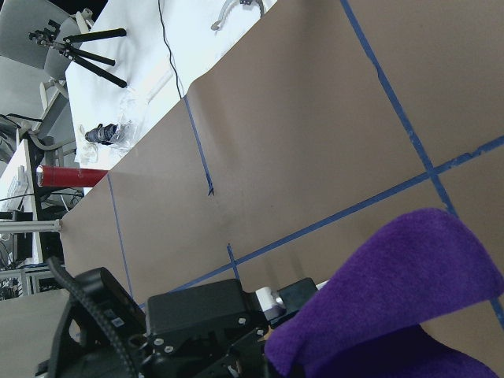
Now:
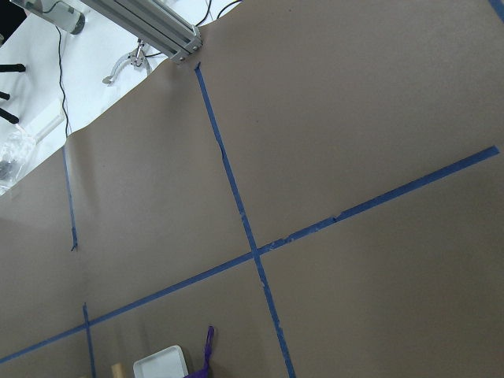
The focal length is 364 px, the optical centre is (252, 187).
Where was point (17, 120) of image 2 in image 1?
[125, 83]
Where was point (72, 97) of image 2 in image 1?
[178, 51]
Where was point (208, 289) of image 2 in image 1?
[372, 217]
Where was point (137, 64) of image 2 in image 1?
[247, 2]
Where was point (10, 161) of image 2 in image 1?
[126, 123]
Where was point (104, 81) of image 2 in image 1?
[212, 27]
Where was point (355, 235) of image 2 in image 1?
out of view
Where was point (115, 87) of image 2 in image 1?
[225, 31]
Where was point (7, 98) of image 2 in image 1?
[112, 63]
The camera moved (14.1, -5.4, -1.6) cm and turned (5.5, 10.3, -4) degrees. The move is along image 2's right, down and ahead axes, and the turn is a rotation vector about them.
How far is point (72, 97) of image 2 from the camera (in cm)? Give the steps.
In image 1: (178, 51)
Lens distortion: small
Corrected for the turn = (178, 51) rotated by (-5.5, -10.3, 4) degrees = (119, 77)
Shift in x = 119 - 72 = 47 px
Pixels from centre = 119 - 252 = -133 px
Depth = (focal length * move right - pixels from centre * move ahead) / shift = (364 * 14.1 - (-133) * (-1.6)) / 47 = (5132.4 - 212.8) / 47 = 4919.6 / 47 = 104.7 cm
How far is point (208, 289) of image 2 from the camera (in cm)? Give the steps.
In image 1: (372, 217)
Lens distortion: small
Corrected for the turn = (372, 217) rotated by (-5.5, -10.3, 4) degrees = (300, 257)
Shift in x = 300 - 208 = 92 px
Pixels from centre = 300 - 252 = 48 px
Depth = (focal length * move right - pixels from centre * move ahead) / shift = (364 * 14.1 - 48 * (-1.6)) / 92 = (5132.4 - (-76.8)) / 92 = 5209.2 / 92 = 56.6 cm
